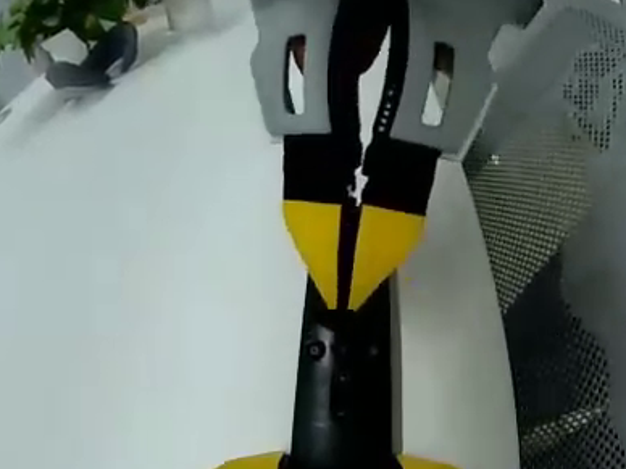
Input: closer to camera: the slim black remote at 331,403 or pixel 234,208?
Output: The slim black remote at 331,403 is closest.
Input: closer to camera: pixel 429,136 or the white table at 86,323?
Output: Pixel 429,136 is closest.
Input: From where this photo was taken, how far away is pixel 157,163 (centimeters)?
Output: Somewhere near 26.3 centimeters.
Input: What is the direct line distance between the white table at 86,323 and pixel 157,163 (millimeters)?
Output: Close to 144 millimeters.
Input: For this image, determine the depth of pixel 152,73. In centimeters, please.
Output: It's about 42.7 centimeters away.
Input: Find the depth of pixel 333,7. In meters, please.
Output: Pixel 333,7 sits about 0.096 meters away.
